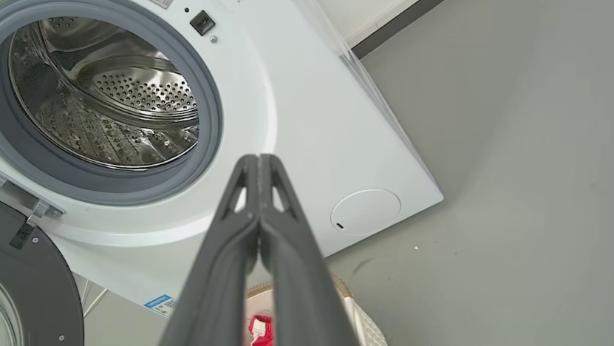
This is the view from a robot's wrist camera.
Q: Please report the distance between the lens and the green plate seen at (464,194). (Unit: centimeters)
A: green plate not found
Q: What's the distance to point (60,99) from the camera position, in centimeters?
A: 73.6
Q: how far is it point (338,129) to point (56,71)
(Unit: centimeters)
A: 68.5
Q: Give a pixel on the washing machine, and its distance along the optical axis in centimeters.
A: (299,103), 46.6 cm
